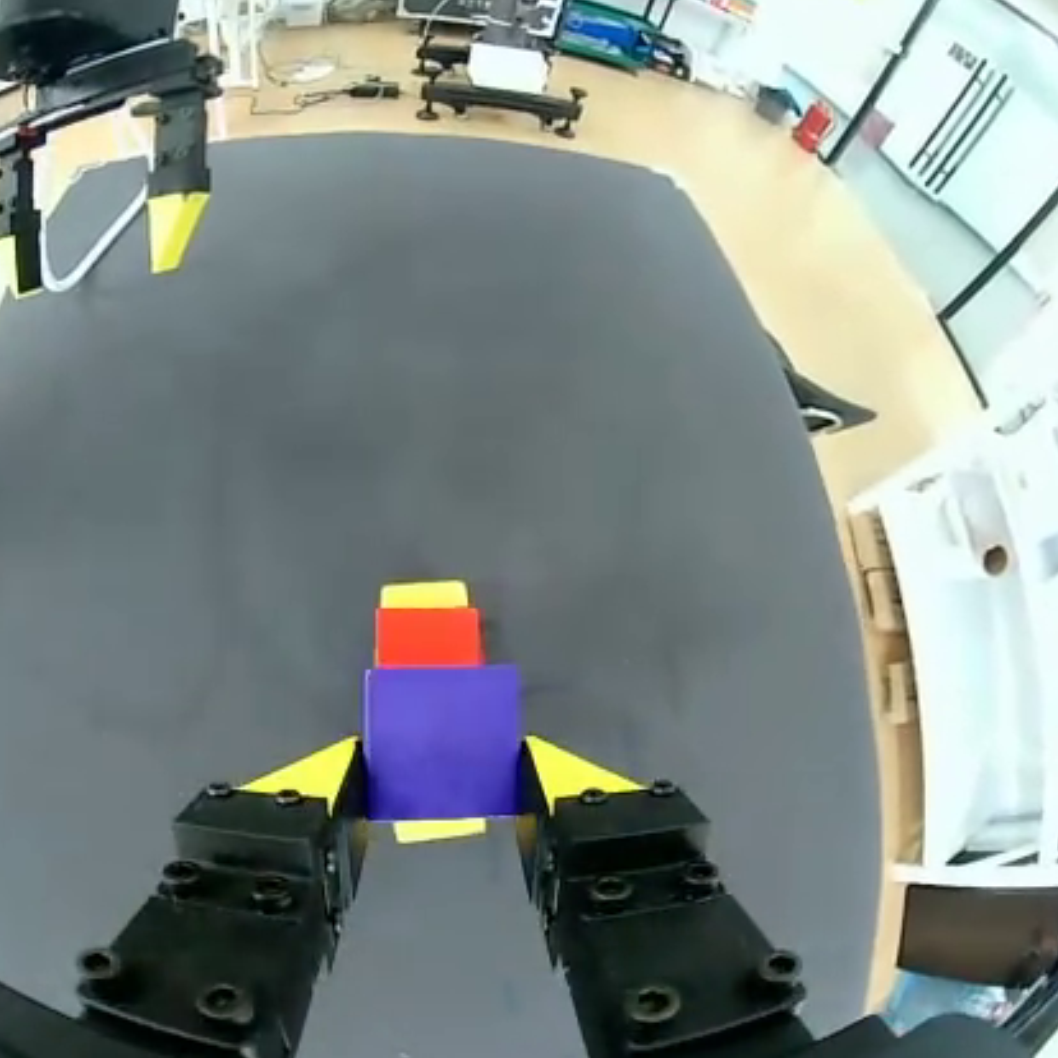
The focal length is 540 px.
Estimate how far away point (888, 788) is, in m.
1.040
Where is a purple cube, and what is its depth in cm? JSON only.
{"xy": [440, 732], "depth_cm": 10.7}
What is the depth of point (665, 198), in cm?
45.0
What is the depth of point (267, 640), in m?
0.258
